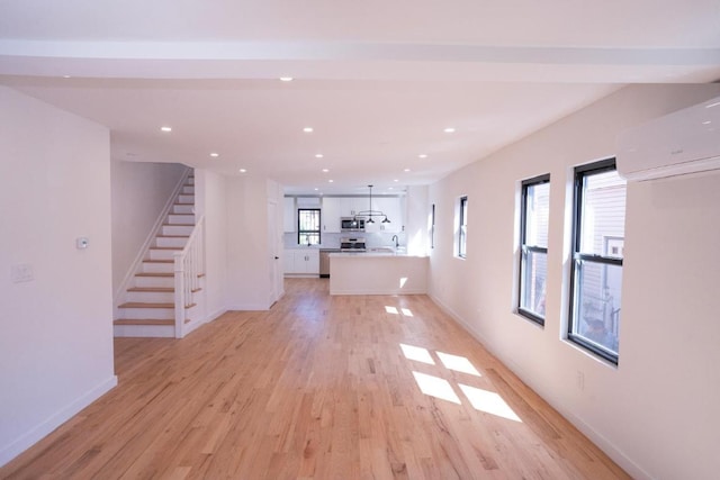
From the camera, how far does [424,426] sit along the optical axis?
280cm

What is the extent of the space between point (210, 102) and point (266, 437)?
2.45m

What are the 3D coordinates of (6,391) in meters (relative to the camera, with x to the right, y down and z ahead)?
(-2.28, 0.98, 2.37)

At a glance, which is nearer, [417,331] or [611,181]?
[611,181]

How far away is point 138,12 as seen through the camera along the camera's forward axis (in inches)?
58.8

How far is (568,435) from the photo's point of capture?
2.67 metres

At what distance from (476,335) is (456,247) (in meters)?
1.68

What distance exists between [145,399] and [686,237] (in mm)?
4090

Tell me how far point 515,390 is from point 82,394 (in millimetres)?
3777

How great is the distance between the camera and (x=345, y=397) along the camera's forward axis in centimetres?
329

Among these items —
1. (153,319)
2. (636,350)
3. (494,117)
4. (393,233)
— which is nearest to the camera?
(636,350)

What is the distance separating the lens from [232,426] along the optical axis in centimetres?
280

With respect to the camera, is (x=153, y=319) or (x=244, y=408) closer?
(x=244, y=408)

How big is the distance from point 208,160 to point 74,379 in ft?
9.81

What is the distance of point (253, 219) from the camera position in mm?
6664

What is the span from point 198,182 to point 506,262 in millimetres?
4656

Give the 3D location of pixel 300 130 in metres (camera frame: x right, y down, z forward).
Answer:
(-0.55, -1.01, 3.41)

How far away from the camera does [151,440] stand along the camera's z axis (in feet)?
8.61

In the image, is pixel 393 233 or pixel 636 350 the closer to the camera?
pixel 636 350

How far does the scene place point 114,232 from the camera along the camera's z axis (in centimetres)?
538

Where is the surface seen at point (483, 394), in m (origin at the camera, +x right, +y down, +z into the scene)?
(1.12, 1.40, 3.34)

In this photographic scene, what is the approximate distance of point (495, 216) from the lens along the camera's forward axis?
443 centimetres

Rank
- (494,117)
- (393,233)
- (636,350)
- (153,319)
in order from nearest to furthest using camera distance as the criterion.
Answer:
(636,350)
(494,117)
(153,319)
(393,233)
